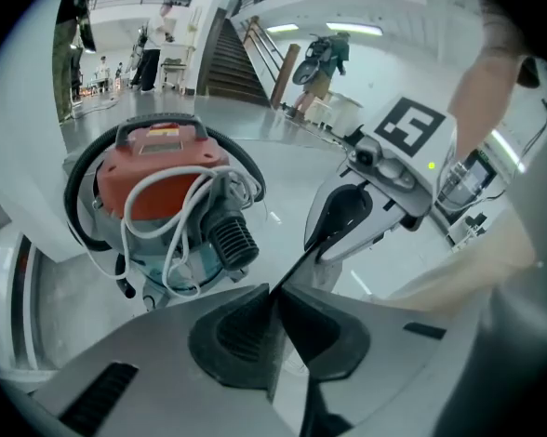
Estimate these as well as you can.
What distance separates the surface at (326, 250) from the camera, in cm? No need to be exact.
13 cm.
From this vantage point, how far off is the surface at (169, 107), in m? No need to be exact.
0.79 m.
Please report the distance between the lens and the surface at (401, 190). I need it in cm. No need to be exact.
10 cm.
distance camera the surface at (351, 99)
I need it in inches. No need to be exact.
72 in.
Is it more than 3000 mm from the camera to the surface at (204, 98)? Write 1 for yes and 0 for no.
0
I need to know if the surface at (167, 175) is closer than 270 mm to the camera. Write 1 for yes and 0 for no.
1
